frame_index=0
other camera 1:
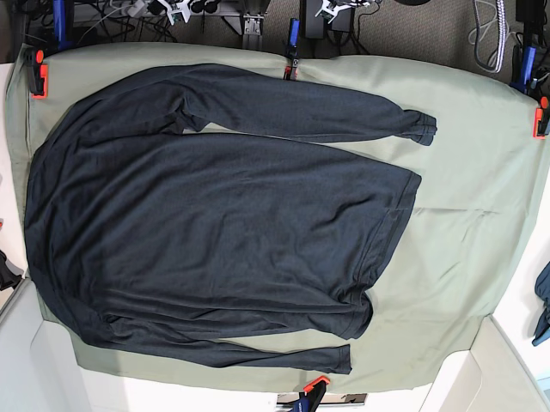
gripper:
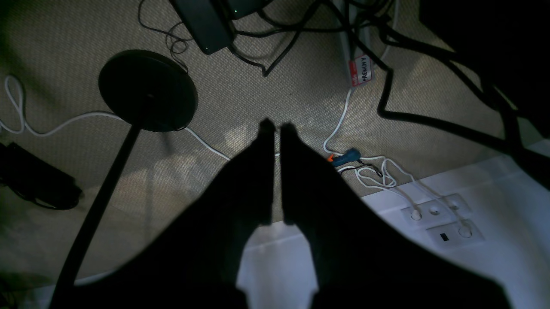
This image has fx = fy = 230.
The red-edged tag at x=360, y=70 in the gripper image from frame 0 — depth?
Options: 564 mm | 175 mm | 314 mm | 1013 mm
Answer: 564 mm
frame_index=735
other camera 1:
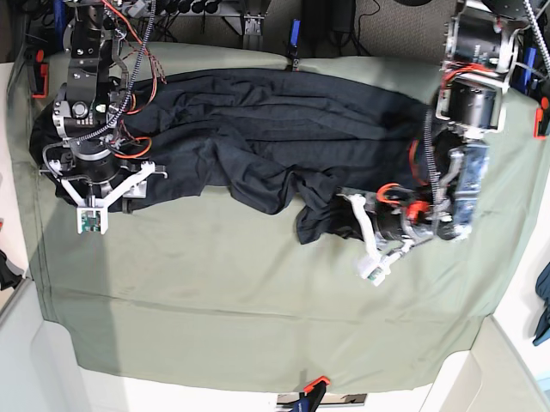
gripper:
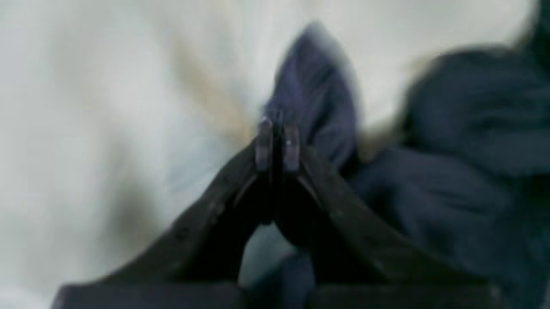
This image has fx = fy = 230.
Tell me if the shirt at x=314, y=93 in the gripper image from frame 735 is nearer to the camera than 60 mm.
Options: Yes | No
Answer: No
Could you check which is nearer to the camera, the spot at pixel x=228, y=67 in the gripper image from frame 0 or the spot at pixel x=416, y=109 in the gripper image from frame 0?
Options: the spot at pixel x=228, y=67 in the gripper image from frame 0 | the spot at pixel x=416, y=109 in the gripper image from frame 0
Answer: the spot at pixel x=228, y=67 in the gripper image from frame 0
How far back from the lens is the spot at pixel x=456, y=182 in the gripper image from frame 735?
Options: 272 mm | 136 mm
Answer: 136 mm
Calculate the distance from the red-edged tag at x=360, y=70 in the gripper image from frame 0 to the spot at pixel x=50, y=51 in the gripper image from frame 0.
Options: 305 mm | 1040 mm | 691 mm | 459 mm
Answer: 691 mm
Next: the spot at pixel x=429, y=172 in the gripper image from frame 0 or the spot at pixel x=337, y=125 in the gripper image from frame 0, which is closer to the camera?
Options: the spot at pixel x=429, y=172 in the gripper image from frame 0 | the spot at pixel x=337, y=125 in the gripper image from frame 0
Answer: the spot at pixel x=337, y=125 in the gripper image from frame 0
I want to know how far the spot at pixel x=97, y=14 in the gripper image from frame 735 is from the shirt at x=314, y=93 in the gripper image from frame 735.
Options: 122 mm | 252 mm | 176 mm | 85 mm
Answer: 122 mm
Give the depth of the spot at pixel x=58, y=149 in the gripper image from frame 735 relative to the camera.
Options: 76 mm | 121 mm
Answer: 121 mm
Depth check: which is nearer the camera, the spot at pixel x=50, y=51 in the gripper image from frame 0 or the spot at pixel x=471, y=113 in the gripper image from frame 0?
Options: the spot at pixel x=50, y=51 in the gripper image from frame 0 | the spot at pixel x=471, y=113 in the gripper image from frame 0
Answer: the spot at pixel x=50, y=51 in the gripper image from frame 0
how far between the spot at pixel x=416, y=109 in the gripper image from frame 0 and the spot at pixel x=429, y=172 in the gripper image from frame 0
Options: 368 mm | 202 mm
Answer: 368 mm
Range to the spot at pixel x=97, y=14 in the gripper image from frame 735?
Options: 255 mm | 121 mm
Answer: 121 mm
